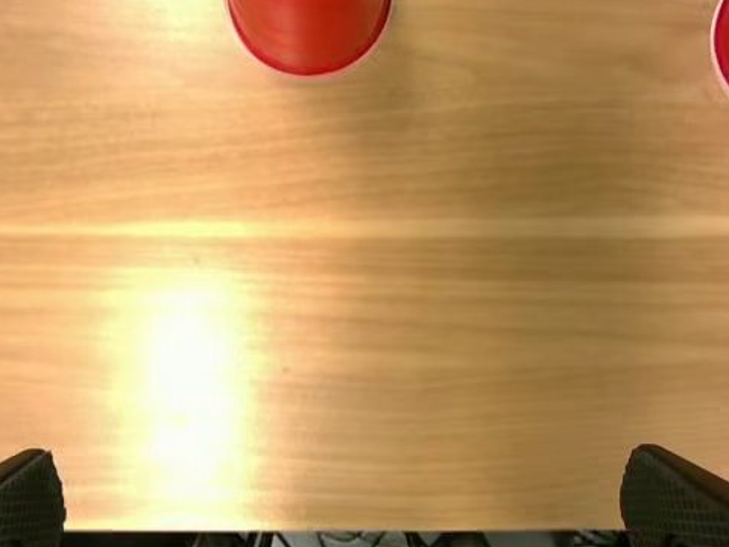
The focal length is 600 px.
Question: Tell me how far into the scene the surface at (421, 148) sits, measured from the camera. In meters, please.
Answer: 0.35 meters

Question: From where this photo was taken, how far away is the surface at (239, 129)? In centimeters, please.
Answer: 34 centimeters

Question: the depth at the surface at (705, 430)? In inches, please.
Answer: 14 inches

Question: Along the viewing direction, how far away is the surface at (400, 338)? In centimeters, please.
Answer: 35 centimeters

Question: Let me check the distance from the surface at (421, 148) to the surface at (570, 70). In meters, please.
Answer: 0.10 meters

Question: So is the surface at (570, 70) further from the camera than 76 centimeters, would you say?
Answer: No

